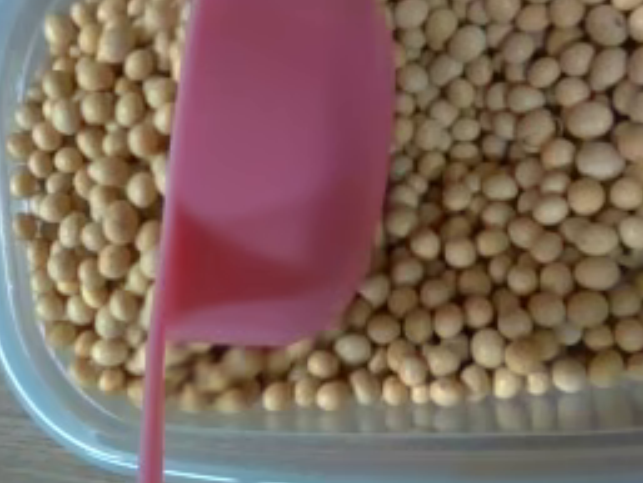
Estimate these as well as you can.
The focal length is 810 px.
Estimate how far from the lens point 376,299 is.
17.0 centimetres
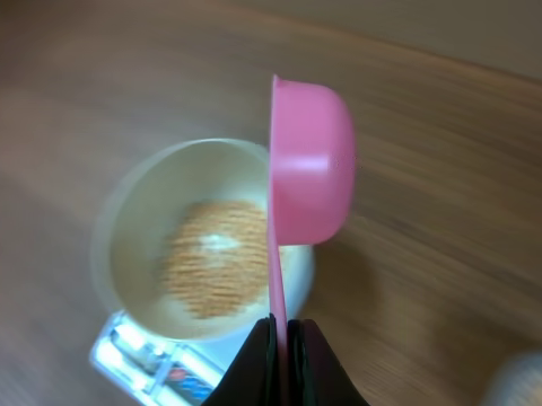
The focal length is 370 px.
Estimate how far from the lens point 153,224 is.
34.5 centimetres
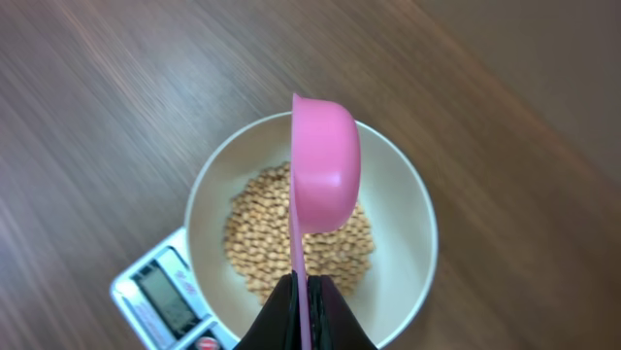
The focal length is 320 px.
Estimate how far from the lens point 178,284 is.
25.9 centimetres
